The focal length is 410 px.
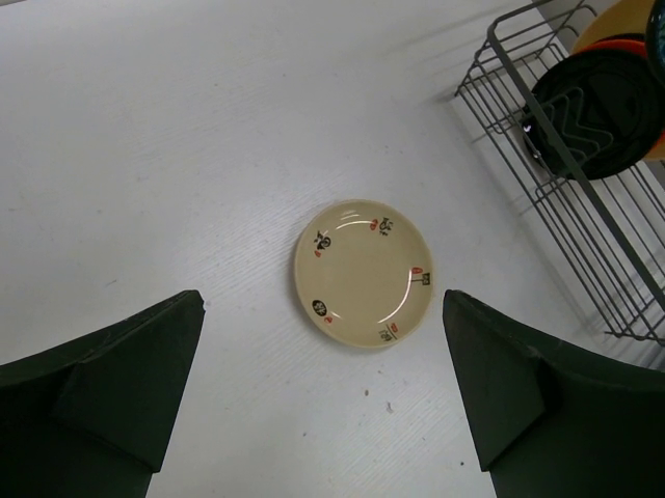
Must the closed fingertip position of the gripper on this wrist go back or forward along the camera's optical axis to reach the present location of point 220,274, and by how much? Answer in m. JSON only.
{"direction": "forward", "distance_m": 0.227}

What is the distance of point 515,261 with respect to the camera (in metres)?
0.490

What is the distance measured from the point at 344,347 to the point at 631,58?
17.14 inches

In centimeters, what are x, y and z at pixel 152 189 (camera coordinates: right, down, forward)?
(-16.9, -6.1, 37.4)

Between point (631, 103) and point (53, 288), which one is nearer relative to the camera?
point (53, 288)

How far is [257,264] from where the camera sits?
0.389 meters

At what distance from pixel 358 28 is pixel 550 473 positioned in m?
0.527

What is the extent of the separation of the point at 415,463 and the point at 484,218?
0.934ft

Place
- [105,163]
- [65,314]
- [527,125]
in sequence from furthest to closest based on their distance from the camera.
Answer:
1. [527,125]
2. [105,163]
3. [65,314]

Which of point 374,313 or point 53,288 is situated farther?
point 374,313

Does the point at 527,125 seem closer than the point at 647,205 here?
Yes

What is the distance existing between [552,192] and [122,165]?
49.3 centimetres

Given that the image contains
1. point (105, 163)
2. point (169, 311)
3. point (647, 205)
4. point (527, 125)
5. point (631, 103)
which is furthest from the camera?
point (647, 205)

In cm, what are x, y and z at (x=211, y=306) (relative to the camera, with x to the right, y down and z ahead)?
(-11.2, 4.7, 36.7)

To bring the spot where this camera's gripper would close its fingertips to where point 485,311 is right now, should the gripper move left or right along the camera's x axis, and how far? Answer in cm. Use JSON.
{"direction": "right", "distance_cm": 4.9}

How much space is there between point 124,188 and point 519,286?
1.437 ft

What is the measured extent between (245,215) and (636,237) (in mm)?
539

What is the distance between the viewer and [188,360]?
14.0cm

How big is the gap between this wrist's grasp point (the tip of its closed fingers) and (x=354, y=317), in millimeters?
259

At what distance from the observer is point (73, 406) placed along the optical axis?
3.09 inches

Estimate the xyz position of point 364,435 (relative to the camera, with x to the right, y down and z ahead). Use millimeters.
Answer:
(27, 171, 383)

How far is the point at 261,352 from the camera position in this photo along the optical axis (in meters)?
0.371

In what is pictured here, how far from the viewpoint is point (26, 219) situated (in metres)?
0.336

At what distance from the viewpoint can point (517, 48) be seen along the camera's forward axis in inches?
22.56

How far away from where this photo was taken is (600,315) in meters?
0.513

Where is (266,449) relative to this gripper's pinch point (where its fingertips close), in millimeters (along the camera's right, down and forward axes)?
(-54, 154, 204)

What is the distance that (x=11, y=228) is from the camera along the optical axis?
33.1 centimetres
